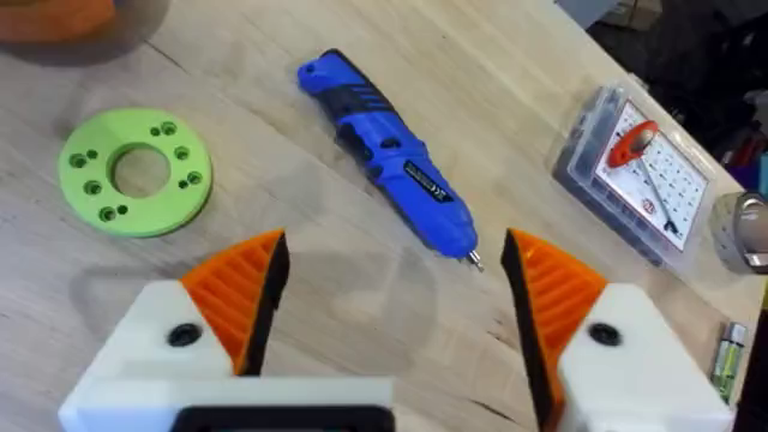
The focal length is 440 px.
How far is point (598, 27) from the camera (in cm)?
169.0
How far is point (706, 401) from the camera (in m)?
0.096
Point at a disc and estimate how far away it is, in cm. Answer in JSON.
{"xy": [136, 171], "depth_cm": 30.7}
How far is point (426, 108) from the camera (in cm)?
41.2
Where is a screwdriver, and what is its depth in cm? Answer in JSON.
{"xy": [390, 149], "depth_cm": 35.0}
